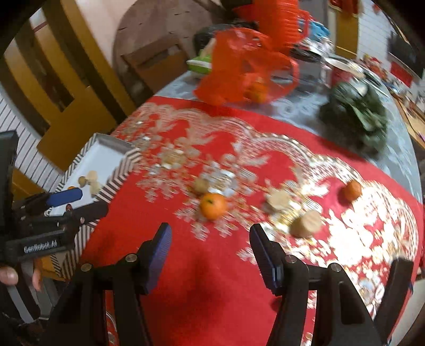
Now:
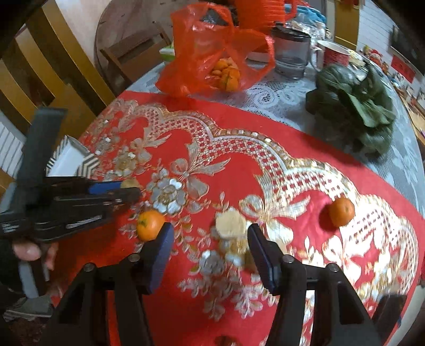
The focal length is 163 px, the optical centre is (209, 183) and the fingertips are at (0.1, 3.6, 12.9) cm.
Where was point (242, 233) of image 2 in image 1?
[289, 206]
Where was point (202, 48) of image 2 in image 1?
[242, 67]
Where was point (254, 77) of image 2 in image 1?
[280, 92]
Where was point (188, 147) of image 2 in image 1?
[233, 145]
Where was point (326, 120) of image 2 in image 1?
[335, 127]
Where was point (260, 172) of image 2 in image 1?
[293, 164]
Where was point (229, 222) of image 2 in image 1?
[280, 199]
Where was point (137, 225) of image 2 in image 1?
[203, 204]
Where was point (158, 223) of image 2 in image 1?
[223, 201]
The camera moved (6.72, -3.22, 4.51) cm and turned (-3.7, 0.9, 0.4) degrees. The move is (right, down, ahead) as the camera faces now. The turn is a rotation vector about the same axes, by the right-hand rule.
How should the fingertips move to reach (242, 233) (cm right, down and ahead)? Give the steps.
Match in image 1: (289, 206)
Lens distortion: too large to triangulate
Estimated depth ~ 14.5 cm
Right of the camera ~ 3.0 cm
Down from the camera ~ 4.6 cm
From the fingertips = (right, down, depth) - fingertips = (3.0, 4.6, 14.5) - (0.1, 3.6, 12.9) = (2.9, 1.0, 1.6) cm
Would the fingertips close on that exact spot? maybe
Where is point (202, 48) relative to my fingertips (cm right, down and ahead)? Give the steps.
Match in image 1: (242, 67)
Lens distortion: too large to triangulate
Estimated depth ~ 16.0 cm
Right of the camera ~ -1.0 cm
Down from the camera ~ -17.6 cm
From the fingertips = (right, down, depth) - fingertips = (-1.0, -17.6, 16.0) - (0.1, 3.6, 12.9) = (-1.1, -21.2, 3.1) cm
Would the fingertips close on that exact spot? no
